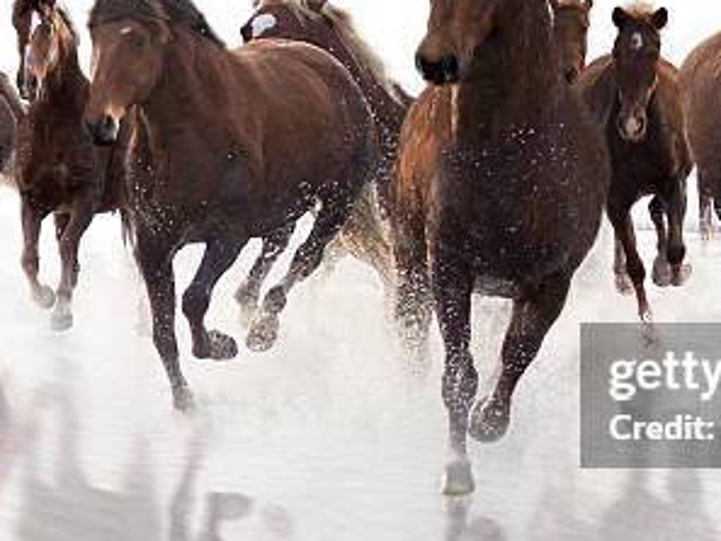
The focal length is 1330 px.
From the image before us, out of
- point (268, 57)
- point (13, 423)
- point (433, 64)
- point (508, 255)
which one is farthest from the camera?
point (268, 57)

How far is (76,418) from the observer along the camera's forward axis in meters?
6.81

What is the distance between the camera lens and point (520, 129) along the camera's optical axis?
16.8 ft

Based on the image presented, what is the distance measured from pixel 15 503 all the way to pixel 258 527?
1.02m

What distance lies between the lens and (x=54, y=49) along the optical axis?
9049 mm

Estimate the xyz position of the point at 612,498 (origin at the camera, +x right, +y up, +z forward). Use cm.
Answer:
(100, -91, 525)

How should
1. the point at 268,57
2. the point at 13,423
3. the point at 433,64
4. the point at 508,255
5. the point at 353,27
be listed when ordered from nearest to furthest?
the point at 433,64 → the point at 508,255 → the point at 13,423 → the point at 268,57 → the point at 353,27

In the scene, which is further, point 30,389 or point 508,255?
point 30,389

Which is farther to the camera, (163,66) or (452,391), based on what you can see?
(163,66)

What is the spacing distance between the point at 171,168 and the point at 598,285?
5374 millimetres

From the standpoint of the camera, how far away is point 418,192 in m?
5.88

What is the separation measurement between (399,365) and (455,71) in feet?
12.3

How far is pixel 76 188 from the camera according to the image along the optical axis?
953 centimetres

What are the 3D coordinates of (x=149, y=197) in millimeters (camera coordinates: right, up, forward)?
(-1089, 379, 6940)

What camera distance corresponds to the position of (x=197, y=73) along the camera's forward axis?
22.8 feet

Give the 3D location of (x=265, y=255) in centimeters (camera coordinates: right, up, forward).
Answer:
(-62, 10, 874)

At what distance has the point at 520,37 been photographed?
500cm

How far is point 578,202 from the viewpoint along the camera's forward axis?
17.4 feet

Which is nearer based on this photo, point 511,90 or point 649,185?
point 511,90

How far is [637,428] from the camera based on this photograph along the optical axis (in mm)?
6421

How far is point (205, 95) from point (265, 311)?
5.27ft

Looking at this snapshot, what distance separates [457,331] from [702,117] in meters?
4.37

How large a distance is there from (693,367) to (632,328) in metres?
1.30
